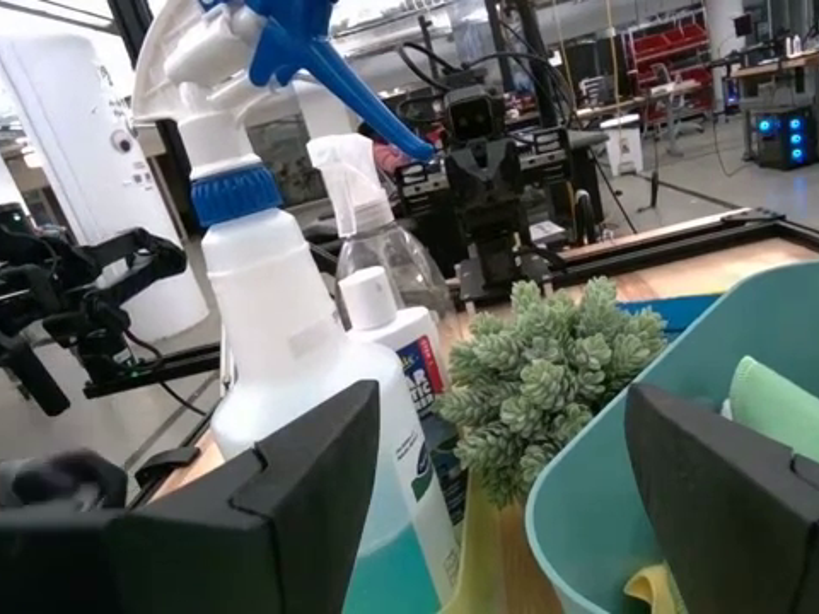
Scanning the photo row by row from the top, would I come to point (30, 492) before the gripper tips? No.
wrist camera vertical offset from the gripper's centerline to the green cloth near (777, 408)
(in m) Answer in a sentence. To line the gripper up with the green cloth near (777, 408) in its own frame, it must move 0.064 metres down.
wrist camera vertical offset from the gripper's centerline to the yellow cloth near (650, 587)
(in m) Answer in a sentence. To line the gripper up with the yellow cloth near (650, 587) in its own frame, it must move 0.133 metres down.
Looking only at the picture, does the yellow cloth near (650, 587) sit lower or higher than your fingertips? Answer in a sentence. The yellow cloth near (650, 587) is lower in the picture.
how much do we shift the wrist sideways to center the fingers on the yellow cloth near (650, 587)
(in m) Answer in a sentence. Taken left-right from the claw, the yellow cloth near (650, 587) is located 0.072 metres to the right.
